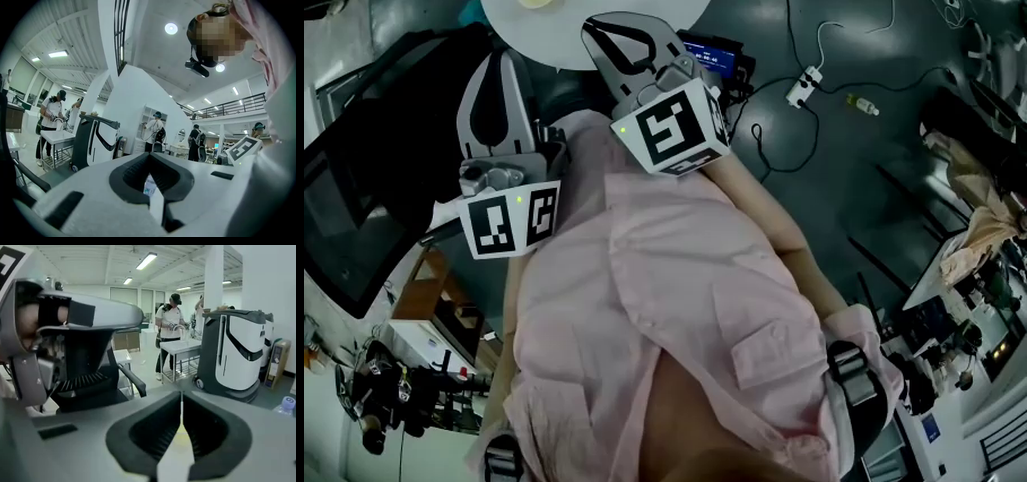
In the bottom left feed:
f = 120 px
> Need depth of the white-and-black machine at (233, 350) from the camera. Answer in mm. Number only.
922
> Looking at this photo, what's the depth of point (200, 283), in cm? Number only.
393.7
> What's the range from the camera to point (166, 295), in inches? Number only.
189.0
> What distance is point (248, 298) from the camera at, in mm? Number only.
1434
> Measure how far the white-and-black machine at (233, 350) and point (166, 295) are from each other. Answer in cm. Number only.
494.2
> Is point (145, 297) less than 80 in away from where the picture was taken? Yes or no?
No
